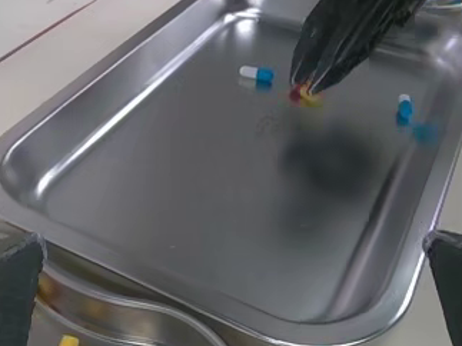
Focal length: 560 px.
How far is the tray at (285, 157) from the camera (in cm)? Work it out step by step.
Real size ≈ 20.8 cm
Opposite edges: (68, 87), (439, 208)
Apparent size = √((439 - 68)² + (208 - 87)²) = 390 px
Distance from the camera = focal length · real size / apparent size = 560 · 20.8 / 390 = 29.9 cm
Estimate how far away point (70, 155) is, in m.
0.31
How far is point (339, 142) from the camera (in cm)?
32.7
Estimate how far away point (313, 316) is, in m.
0.24
